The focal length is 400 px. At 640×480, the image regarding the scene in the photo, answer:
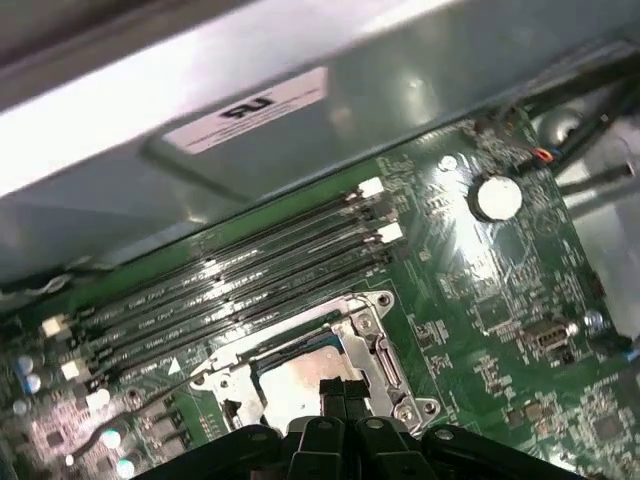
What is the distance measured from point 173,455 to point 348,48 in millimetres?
191

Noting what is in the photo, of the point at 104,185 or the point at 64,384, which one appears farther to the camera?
the point at 64,384

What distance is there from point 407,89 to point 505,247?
11.3cm

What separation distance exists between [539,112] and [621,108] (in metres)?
0.036

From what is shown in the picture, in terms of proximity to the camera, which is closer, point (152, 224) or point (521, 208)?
point (152, 224)

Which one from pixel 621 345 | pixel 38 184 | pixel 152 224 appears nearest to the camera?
pixel 38 184

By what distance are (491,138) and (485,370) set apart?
110 mm

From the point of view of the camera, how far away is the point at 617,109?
18.9cm

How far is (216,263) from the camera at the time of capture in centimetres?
18.3

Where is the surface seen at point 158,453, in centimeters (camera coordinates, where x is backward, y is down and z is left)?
(-18.7, 10.0, 7.7)

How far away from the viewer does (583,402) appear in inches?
7.41

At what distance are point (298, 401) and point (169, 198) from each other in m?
0.112

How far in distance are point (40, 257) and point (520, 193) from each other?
19.0 centimetres

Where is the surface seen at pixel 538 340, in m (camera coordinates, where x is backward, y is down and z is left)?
(-0.174, 0.042, -0.097)

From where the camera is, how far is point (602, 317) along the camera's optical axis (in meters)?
0.187

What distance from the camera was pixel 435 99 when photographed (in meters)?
0.129

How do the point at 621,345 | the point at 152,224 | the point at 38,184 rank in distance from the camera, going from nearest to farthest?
the point at 38,184 → the point at 152,224 → the point at 621,345

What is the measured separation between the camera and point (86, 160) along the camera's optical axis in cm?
6.5

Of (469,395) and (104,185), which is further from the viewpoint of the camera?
(469,395)

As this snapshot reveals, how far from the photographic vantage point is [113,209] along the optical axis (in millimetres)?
101

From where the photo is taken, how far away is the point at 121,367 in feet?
0.603

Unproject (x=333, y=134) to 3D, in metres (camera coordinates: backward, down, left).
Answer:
(-0.118, -0.033, -0.004)

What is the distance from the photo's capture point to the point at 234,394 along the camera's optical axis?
18.3cm
